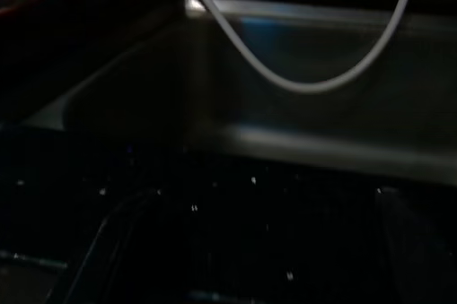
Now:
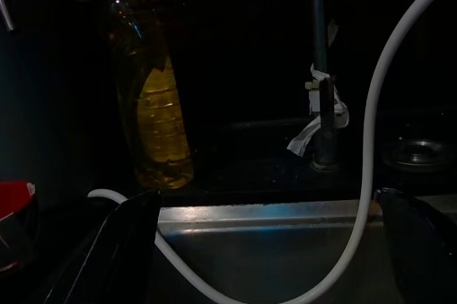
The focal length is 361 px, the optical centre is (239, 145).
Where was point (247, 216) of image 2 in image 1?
[298, 13]
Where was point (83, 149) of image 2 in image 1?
out of view
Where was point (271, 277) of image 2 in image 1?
[306, 70]
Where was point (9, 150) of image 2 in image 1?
out of view
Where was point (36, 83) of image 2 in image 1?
out of view
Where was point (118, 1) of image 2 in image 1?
out of view
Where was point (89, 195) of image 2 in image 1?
out of view
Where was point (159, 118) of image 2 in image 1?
out of view
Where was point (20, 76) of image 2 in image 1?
out of view
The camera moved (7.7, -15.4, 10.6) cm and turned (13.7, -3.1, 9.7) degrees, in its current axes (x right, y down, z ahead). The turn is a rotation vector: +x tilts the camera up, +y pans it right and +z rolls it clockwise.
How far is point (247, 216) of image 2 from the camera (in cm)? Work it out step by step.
Match in image 1: (298, 13)
Lens distortion: small
Without the rotation = (298, 13) rotated by (-13.7, 3.1, -9.7) degrees = (299, 94)
Disparity in y = 94 - 216 = -122 px
Pixels from centre = 94 - 145 = -51 px
Depth = (focal length · move down - pixels from centre · move ahead) / disparity = (361 · (-15.4) - (-51) · 10.6) / (-122) = (-5559.4 - (-540.6)) / (-122) = -5018.8 / (-122) = 41.1 cm
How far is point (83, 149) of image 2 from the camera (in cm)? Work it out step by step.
Match in image 1: out of view, so can't triangulate
Depth ≈ 44.9 cm
